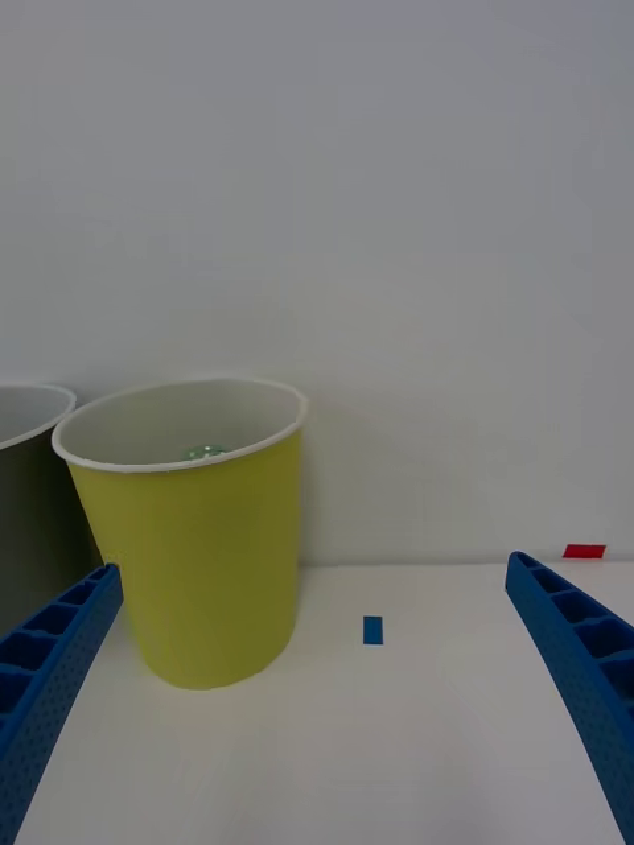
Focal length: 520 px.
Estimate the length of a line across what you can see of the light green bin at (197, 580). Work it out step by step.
True size ≈ 27.9 cm
Edge pixels: (163, 384), (277, 655)
Size in the image = sqrt((277 - 163)^2 + (655 - 384)^2) = 294 px
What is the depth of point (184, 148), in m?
0.45
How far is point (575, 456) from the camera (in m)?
0.55
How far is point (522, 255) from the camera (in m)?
0.47
